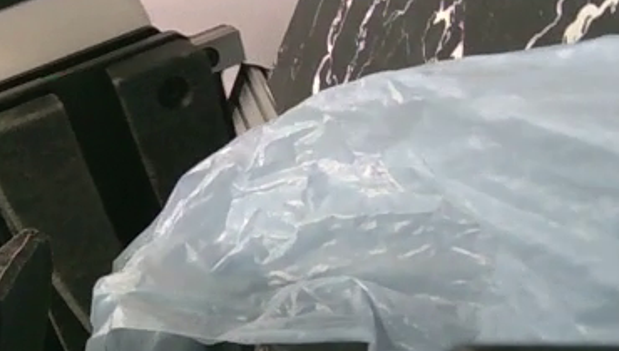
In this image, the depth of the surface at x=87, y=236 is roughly 15.6 cm.
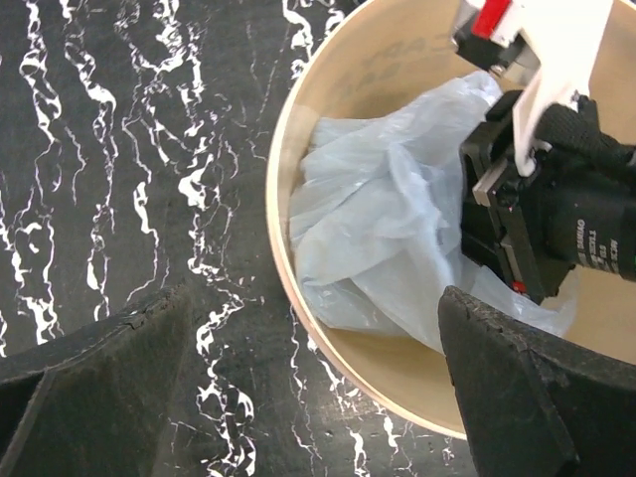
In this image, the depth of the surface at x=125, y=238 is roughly 42.7 cm.
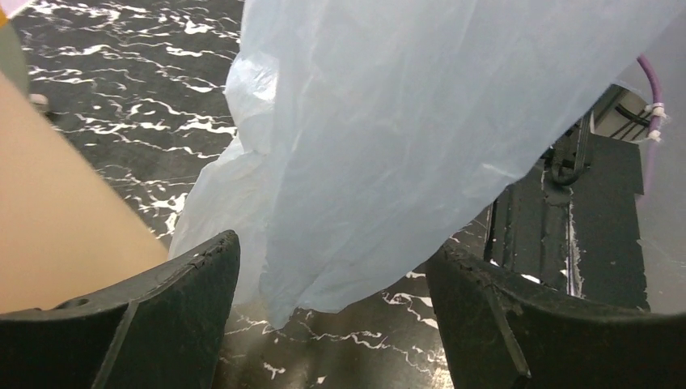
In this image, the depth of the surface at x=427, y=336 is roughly 25.8 cm.
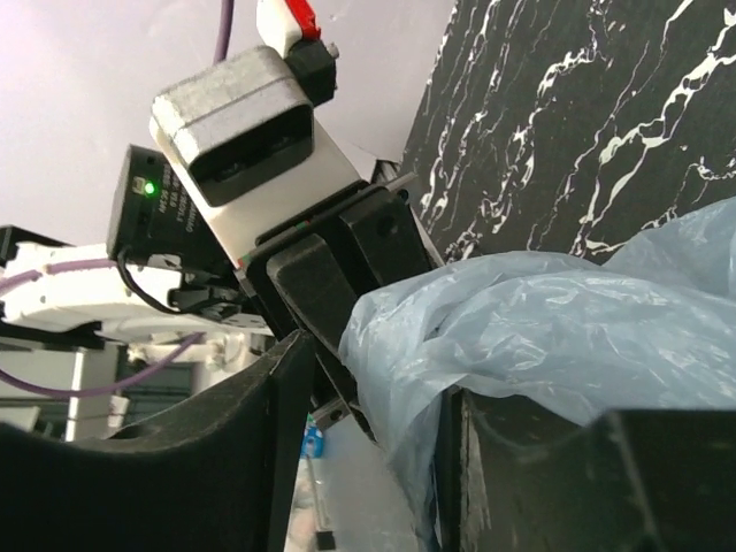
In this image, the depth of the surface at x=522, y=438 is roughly 6.8 cm.
